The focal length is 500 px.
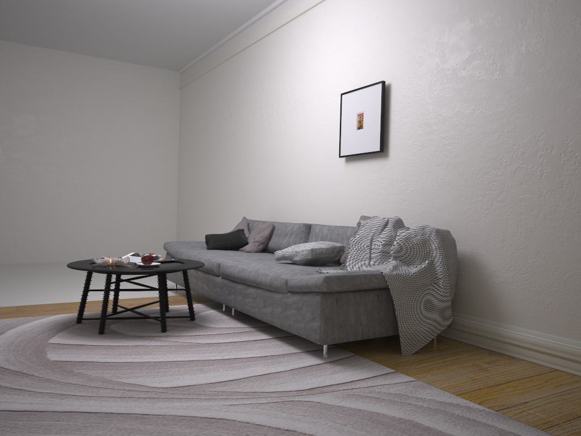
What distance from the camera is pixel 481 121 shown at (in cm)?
329

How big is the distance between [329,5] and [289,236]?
225 cm

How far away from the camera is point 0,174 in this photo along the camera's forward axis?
285 inches

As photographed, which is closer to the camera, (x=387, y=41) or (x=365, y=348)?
(x=365, y=348)

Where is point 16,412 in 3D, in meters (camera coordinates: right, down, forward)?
(-1.18, 0.77, 2.01)

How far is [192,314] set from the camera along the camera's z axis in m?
3.75

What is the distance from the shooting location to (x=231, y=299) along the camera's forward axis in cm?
381

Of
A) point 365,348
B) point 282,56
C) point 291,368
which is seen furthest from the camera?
point 282,56

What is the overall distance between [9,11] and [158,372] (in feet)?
18.7

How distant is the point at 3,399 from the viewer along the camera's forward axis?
7.01 feet

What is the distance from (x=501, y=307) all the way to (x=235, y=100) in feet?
15.3

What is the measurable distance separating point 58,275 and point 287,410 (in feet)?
16.9

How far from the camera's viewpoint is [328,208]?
4773 mm

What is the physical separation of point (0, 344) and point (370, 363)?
2.17m

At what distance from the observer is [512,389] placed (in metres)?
2.47

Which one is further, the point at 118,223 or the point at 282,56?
the point at 118,223

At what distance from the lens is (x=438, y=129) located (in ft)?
11.8

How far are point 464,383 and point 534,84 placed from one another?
177 centimetres

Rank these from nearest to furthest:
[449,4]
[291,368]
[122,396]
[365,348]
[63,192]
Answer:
[122,396] < [291,368] < [365,348] < [449,4] < [63,192]

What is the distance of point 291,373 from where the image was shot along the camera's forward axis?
259cm

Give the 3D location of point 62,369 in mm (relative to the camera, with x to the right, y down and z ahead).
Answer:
(-1263, 766, 2555)

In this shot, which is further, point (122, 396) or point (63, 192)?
point (63, 192)

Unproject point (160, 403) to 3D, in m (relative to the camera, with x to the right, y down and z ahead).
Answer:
(-0.64, 0.79, 2.13)
